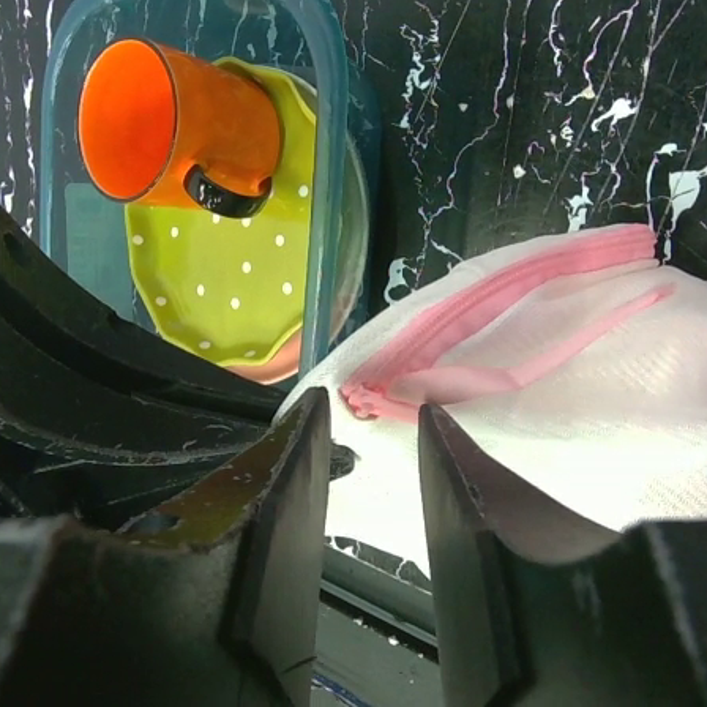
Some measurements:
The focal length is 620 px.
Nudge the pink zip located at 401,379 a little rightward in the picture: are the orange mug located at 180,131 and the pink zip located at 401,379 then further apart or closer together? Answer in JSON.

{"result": "further apart"}

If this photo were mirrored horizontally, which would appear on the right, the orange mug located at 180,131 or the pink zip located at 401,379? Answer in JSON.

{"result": "the orange mug"}

